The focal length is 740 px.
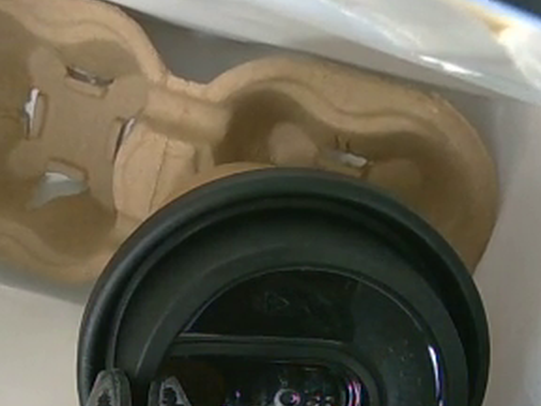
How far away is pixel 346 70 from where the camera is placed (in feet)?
0.799

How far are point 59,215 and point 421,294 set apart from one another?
187 millimetres

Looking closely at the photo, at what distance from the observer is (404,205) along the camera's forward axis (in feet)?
0.512

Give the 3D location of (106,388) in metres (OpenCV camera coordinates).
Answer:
(-0.029, 0.033, 0.128)

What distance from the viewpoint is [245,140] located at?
0.876 feet

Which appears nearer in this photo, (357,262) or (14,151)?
(357,262)

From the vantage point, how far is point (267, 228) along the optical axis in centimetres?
14.9

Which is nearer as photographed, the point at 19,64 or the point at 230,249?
the point at 230,249

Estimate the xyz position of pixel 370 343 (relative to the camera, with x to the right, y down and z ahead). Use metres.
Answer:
(0.020, 0.028, 0.150)

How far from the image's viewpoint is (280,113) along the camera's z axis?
25.8 centimetres

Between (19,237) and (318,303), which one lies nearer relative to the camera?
(318,303)

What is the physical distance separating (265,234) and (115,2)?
0.480 feet

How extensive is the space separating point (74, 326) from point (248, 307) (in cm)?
13.8

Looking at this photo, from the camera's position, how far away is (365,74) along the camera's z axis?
24.7 centimetres

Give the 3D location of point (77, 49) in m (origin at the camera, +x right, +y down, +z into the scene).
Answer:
(-0.073, -0.057, 0.277)

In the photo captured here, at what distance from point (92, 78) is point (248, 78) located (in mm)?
89

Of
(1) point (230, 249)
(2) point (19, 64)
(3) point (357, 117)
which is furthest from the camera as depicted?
(2) point (19, 64)

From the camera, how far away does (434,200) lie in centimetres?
25.8

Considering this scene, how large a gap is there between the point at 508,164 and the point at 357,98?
0.167ft

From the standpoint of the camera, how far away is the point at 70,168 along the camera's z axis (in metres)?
0.318

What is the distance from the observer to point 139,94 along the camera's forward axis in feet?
0.996

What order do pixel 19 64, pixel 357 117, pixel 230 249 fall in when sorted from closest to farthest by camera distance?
pixel 230 249, pixel 357 117, pixel 19 64
